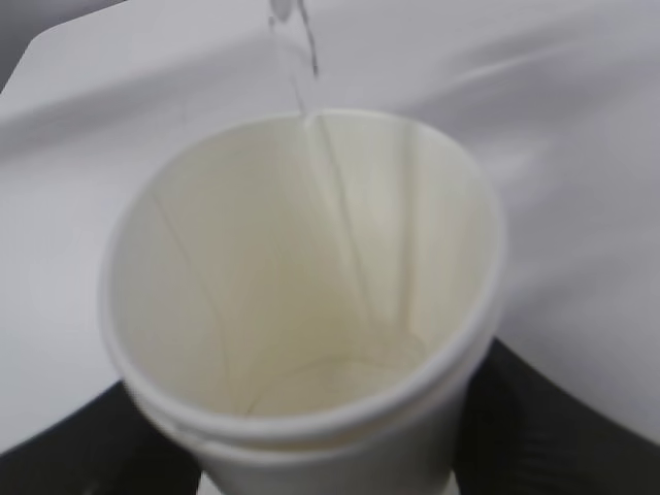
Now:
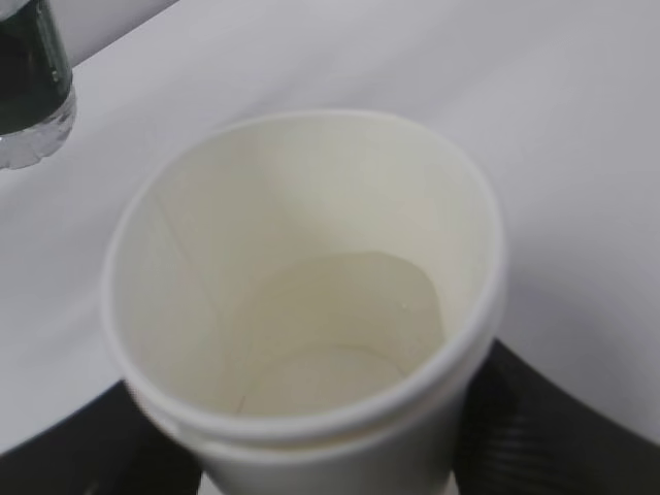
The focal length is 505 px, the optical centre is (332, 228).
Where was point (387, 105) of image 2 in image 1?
out of view
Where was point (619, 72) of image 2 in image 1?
out of view
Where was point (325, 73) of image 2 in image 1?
[637, 19]
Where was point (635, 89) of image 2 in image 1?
out of view
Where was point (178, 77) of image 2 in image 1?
out of view
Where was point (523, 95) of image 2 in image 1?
out of view
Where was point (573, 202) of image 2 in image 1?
out of view
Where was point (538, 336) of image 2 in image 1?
out of view
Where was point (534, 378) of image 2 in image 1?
on the gripper
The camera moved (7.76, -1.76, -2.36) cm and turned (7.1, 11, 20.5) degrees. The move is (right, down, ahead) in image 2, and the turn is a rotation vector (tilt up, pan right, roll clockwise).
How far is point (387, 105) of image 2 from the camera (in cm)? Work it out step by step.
In image 1: out of view, so can't triangulate
Depth: about 30.8 cm
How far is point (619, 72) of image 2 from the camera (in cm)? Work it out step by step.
In image 1: out of view, so can't triangulate
Depth: about 25.0 cm
